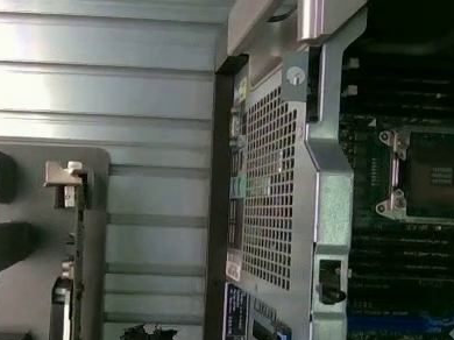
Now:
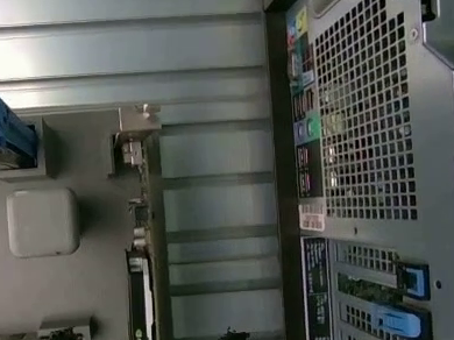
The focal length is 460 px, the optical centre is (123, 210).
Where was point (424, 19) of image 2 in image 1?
[308, 120]
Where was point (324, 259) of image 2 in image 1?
[244, 304]
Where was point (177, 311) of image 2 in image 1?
[108, 336]
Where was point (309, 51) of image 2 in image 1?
[245, 117]
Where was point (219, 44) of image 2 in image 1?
[173, 97]
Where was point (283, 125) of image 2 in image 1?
[221, 178]
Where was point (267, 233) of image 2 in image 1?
[197, 274]
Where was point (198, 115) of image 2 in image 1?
[146, 160]
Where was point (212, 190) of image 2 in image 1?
[151, 229]
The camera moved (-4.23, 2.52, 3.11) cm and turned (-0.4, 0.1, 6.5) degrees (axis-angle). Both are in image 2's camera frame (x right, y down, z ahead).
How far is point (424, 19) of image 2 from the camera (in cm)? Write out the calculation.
Match in image 1: (308, 120)
Lens distortion: too large to triangulate
Depth ≈ 18.9 cm
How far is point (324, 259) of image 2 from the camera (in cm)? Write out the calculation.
Match in image 1: (244, 304)
Lens distortion: small
Without the rotation = (244, 304) rotated by (0.4, -0.1, -6.5) degrees = (253, 286)
Shift in x = 253 − 324 = -71 px
Pixels from centre = 253 − 123 = 130 px
Depth = (focal length × move right − pixels from centre × move ahead) ÷ shift = (460 × (-4.23) − 130 × 3.11) ÷ (-71) = (-1945.8 − 404.3) ÷ (-71) = -2350.1 ÷ (-71) = 33.1 cm
